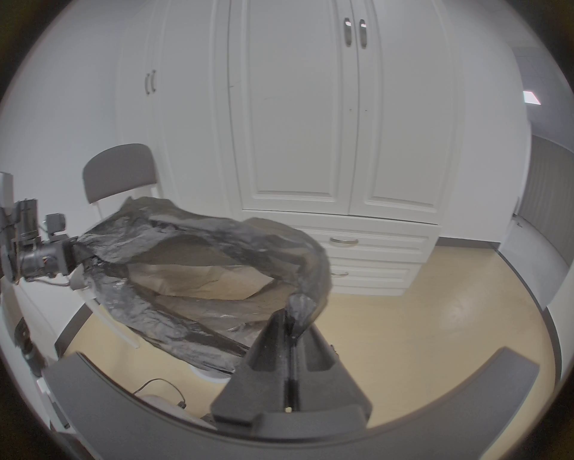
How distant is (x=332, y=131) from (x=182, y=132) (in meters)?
0.549

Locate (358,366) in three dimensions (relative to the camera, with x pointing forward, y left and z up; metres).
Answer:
(0.437, -0.271, -0.514)

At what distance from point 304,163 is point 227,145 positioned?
0.273 m

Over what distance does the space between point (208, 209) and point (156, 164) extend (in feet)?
1.175

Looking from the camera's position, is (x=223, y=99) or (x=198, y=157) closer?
(x=223, y=99)

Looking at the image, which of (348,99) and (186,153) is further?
(186,153)

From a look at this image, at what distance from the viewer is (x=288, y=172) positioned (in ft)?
1.611

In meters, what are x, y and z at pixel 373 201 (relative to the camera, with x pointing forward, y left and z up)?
(0.480, -0.294, 0.100)

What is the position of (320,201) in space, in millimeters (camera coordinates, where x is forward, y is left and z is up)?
(520, -116, 99)

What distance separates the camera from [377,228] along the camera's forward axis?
0.510 metres

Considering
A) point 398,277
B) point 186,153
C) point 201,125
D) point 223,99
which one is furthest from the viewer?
point 398,277

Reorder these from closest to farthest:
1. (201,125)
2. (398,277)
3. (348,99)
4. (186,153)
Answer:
(348,99) < (201,125) < (186,153) < (398,277)

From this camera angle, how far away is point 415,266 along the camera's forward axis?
1.835ft

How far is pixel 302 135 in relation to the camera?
0.422m

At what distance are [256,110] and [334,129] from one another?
0.248 metres

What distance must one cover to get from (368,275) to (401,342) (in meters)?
0.347

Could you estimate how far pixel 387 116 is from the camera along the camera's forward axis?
1.109 ft

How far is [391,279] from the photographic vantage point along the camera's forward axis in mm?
626

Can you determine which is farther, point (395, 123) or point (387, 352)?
point (387, 352)

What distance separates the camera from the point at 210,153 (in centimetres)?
49.8

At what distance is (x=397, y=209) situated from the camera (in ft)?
1.540

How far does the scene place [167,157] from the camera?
20.96 inches

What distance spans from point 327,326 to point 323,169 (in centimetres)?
63.2
